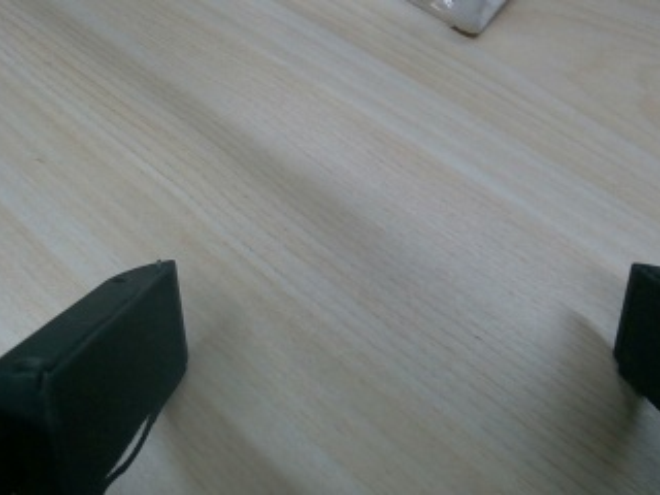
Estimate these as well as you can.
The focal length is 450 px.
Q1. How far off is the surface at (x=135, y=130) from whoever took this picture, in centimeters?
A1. About 12.9 cm from the camera.

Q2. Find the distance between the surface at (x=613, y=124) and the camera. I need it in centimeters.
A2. The depth is 12.2 cm.

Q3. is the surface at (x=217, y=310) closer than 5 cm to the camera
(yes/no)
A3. No

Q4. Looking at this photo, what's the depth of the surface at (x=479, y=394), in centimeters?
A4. The surface at (x=479, y=394) sits about 9.1 cm away.

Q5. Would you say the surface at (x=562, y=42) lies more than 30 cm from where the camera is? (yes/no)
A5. No

